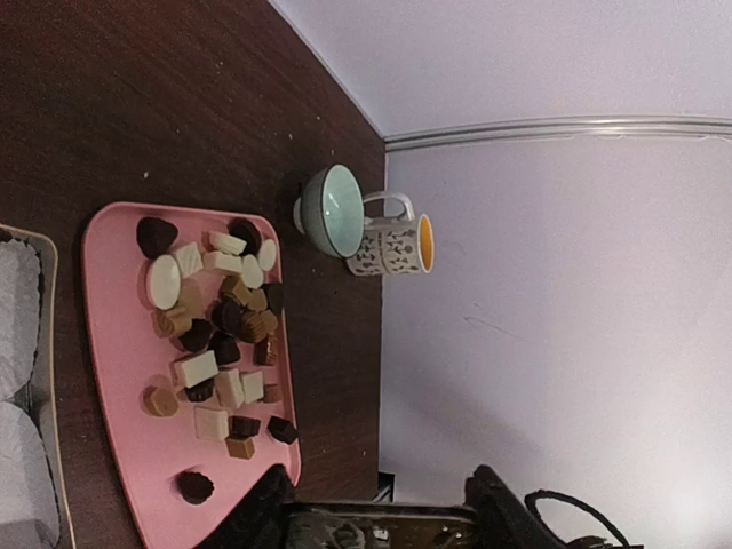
[request] Does a rightward nudge carry the pink tray near (153, 448) away from the centre or toward the centre of the image?
1: away from the centre
2: toward the centre
[reply] 2: toward the centre
[request] Is the pink tray near (153, 448) closer to the left or right edge of the photo?
1: right
2: left
[reply] 2: left
